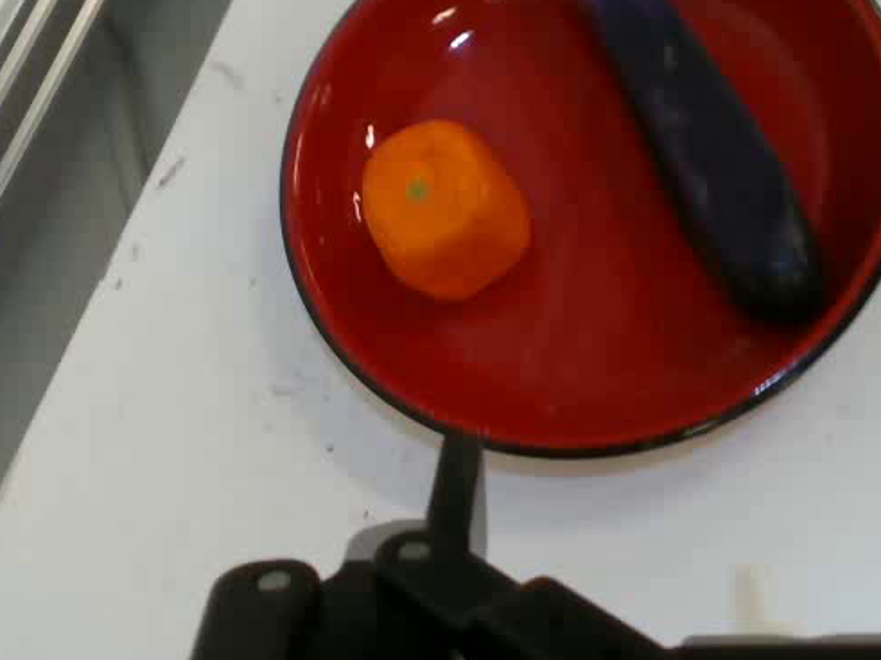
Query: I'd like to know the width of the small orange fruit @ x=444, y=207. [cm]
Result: I'd say 5.6 cm.
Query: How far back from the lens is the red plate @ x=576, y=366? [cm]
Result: 42.0 cm.
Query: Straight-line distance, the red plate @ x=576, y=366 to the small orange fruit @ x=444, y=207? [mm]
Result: About 81 mm apart.
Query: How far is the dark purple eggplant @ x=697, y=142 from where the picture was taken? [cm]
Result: Close to 40.1 cm.
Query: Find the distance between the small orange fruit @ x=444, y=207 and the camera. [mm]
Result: I'd estimate 402 mm.
